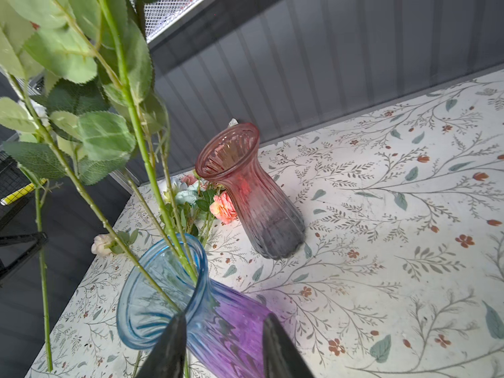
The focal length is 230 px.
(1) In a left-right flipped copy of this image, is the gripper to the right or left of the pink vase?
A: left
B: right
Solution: B: right
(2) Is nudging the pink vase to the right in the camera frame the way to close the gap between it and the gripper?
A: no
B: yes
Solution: A: no
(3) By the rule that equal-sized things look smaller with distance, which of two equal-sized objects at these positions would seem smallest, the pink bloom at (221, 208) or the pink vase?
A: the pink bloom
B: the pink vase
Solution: A: the pink bloom
